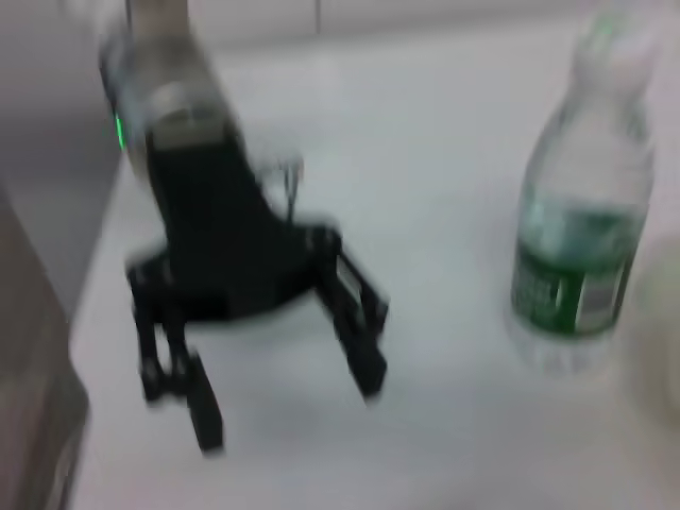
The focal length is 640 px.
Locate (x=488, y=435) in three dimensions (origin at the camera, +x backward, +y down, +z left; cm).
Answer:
(-34.3, 9.5, -7.5)

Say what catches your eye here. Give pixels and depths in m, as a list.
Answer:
- bottle (584,213): 0.291 m

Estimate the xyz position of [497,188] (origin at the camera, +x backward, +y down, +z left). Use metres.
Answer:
(-0.500, -0.053, -0.117)

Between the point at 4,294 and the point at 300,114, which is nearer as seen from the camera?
the point at 300,114

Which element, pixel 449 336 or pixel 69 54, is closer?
pixel 449 336

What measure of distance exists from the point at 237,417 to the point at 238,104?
361 mm

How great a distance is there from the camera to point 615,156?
0.28m

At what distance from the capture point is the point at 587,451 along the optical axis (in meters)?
0.33

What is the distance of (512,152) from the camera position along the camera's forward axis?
533 millimetres

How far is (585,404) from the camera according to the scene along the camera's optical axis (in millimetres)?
352

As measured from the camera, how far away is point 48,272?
85.4 centimetres

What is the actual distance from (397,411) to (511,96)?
0.36 metres

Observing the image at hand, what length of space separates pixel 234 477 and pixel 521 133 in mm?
371

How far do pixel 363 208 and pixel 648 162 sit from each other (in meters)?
0.24

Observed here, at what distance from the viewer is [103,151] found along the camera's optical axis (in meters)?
0.77

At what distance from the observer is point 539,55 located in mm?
648

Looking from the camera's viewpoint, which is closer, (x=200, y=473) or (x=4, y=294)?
(x=200, y=473)

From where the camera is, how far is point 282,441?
35.2cm
